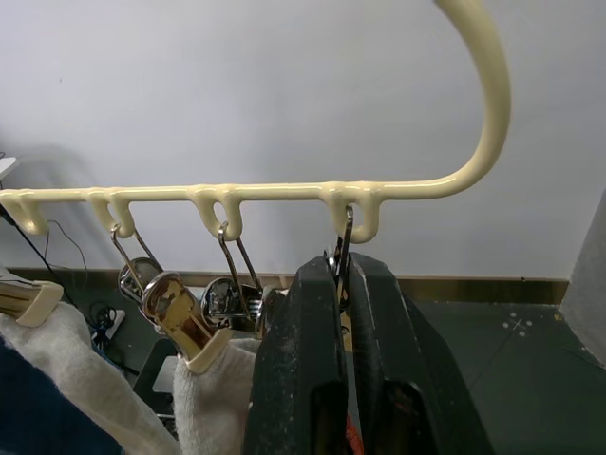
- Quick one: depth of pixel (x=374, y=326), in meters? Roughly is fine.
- about 0.07 m
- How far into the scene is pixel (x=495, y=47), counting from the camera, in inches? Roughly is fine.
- about 3 in
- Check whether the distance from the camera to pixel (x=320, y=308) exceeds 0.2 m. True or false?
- false
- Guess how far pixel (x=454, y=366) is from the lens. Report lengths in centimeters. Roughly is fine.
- about 7 cm
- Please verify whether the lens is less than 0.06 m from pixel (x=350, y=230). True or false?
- false
